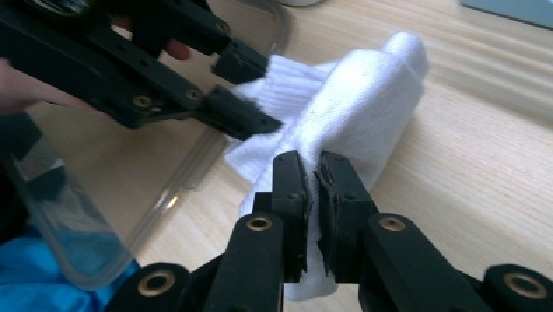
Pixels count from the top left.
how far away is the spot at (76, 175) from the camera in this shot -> 243 millimetres
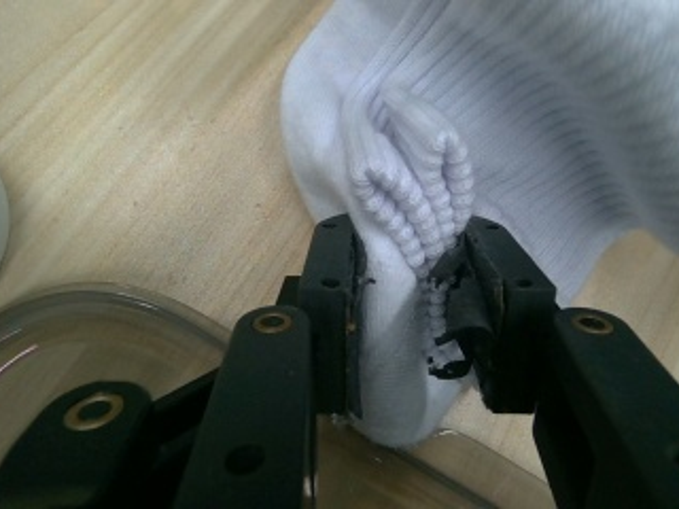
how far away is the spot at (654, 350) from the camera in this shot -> 124 millimetres
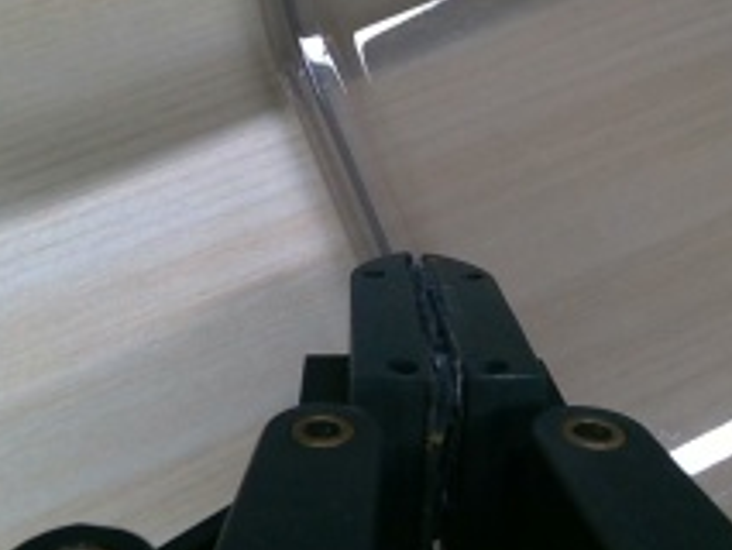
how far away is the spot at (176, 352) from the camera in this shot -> 116 millimetres
